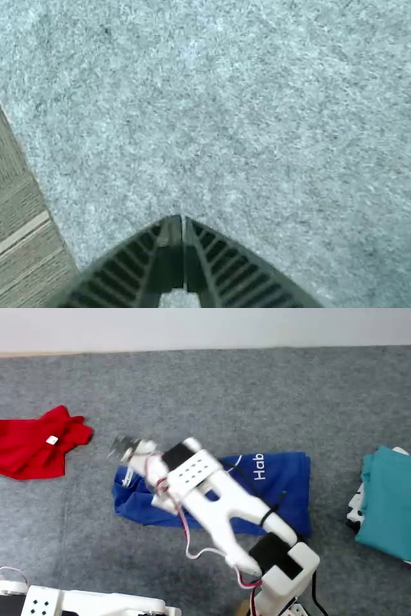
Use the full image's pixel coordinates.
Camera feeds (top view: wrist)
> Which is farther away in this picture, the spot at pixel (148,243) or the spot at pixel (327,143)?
The spot at pixel (327,143).
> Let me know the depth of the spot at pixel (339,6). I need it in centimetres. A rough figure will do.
21 cm.
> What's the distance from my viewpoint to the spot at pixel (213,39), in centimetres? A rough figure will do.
23 cm.
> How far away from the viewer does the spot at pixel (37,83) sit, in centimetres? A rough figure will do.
27 cm.
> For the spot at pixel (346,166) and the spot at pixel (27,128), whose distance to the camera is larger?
The spot at pixel (27,128).
